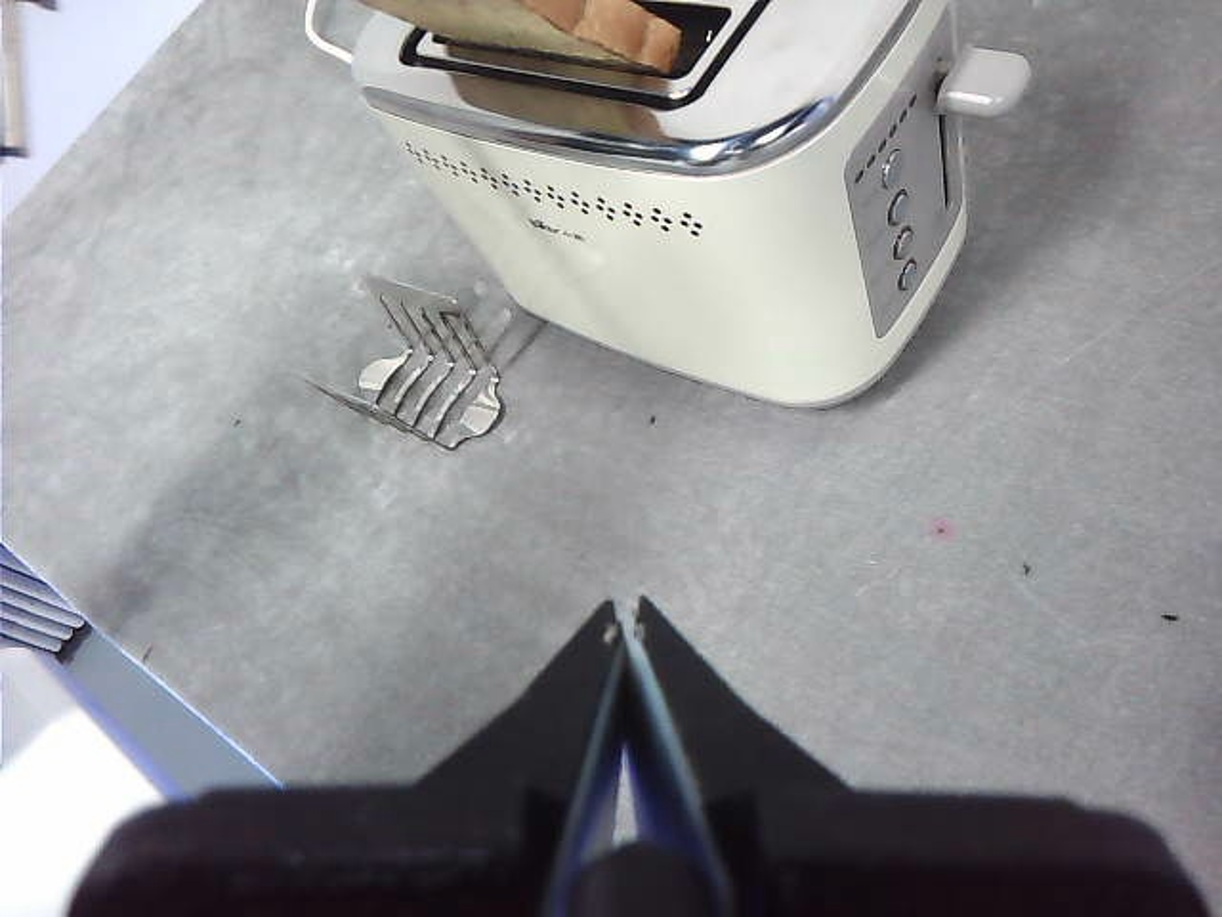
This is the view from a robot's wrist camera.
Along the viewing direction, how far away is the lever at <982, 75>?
It's roughly 12.5 in from the lens.
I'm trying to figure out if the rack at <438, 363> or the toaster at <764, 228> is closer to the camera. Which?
Going with the toaster.
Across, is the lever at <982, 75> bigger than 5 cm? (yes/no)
No
